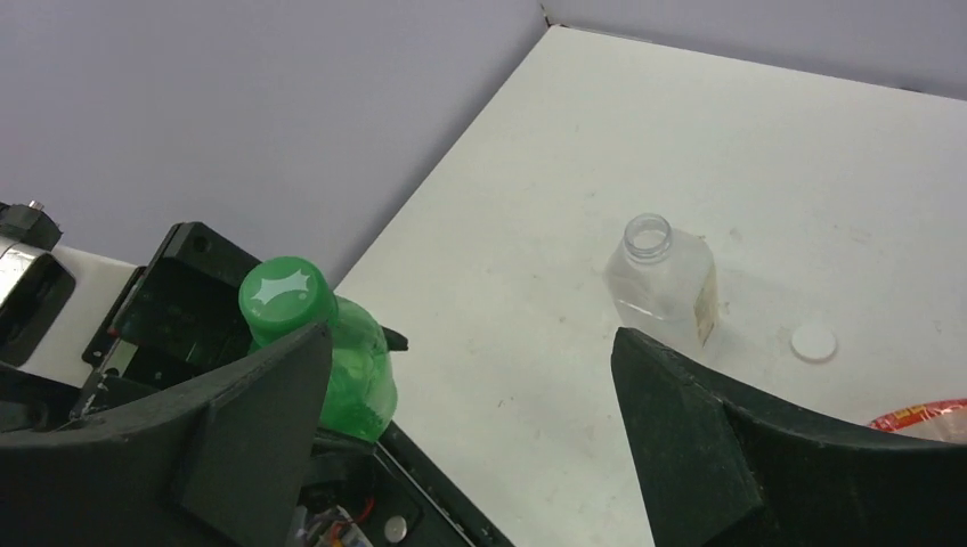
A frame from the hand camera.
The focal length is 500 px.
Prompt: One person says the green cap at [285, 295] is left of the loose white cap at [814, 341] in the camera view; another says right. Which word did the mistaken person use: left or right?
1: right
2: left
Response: 1

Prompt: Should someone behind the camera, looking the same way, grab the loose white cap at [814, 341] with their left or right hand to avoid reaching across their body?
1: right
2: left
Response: 1

